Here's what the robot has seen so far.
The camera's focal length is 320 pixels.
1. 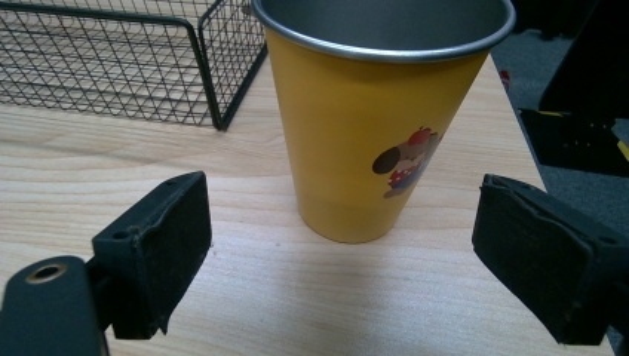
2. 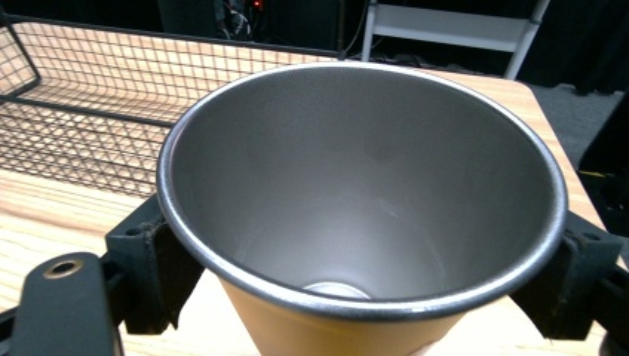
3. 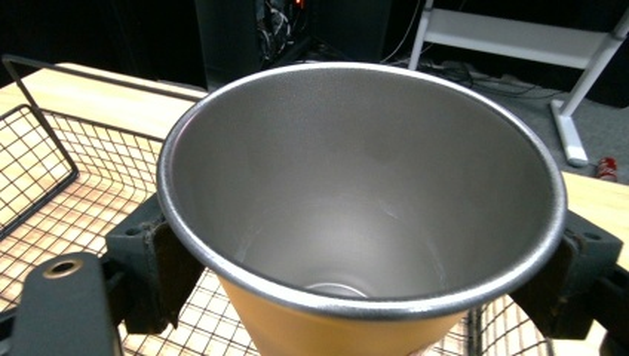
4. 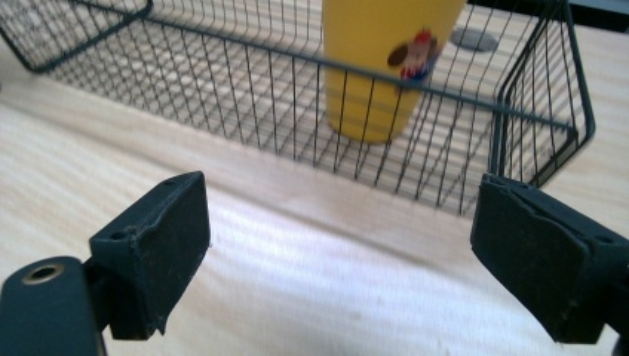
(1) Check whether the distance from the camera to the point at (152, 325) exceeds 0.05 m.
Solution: yep
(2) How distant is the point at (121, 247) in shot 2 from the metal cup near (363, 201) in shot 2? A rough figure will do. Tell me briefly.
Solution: Roughly 0.08 m in a straight line.
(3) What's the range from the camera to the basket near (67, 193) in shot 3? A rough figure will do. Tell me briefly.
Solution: Maybe 0.29 m.
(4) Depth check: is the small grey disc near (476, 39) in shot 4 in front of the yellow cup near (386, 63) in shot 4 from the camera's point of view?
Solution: nope
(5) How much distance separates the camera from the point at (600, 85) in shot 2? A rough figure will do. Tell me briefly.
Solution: Its depth is about 1.70 m.
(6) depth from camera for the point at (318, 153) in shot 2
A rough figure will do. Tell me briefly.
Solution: Depth: 0.11 m.
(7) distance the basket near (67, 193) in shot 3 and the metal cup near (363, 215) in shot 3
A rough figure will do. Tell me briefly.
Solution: Somewhere around 0.30 m.
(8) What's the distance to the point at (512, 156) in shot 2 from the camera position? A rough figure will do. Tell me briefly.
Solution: It's about 0.08 m away.
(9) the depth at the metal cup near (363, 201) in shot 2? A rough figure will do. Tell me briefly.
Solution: I'd estimate 0.12 m.
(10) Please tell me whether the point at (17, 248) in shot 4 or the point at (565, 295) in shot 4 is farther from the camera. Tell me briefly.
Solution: The point at (17, 248) in shot 4 is further away.
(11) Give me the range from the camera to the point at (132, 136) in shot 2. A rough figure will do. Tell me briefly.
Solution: Estimated at 0.31 m.
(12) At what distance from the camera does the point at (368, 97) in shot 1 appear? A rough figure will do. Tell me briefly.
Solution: Maybe 0.09 m.
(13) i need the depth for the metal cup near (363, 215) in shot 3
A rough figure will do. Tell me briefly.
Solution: The depth is 0.13 m.
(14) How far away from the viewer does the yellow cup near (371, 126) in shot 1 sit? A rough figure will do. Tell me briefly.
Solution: The camera is 0.10 m from the yellow cup near (371, 126) in shot 1.
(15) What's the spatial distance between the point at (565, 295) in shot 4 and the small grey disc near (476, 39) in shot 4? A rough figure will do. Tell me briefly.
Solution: Just about 0.33 m.
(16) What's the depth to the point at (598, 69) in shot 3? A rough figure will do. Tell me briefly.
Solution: I'd estimate 1.30 m.
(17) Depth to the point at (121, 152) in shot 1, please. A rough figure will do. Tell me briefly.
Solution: The camera is 0.22 m from the point at (121, 152) in shot 1.
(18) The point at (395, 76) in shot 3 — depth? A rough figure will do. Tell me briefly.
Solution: That's 0.10 m.
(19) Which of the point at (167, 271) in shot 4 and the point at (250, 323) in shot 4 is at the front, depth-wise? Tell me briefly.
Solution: The point at (167, 271) in shot 4 is closest.
